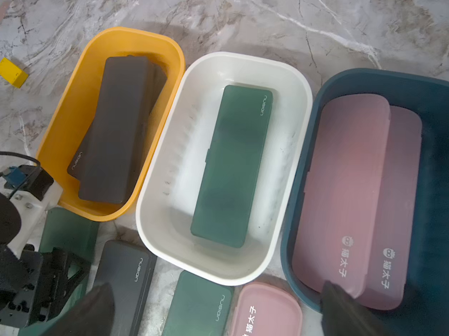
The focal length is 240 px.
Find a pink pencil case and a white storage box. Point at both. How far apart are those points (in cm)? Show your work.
Pink pencil case: pixel (267, 320), depth ≈ 27.4 cm
White storage box: pixel (226, 265), depth ≈ 27.8 cm
Gap in the image plane ≈ 7.3 cm
Depth gap = 27.8 - 27.4 = 0.4 cm
Distance = √(gap in the image plane² + depth gap²) = √(7.3² + 0.4²) = 7.3 cm
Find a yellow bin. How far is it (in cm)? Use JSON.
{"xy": [116, 42], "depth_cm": 36.8}
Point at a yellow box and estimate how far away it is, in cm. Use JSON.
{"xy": [6, 69], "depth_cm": 45.1}
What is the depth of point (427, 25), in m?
0.331
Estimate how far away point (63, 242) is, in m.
0.334
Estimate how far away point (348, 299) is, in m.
0.082
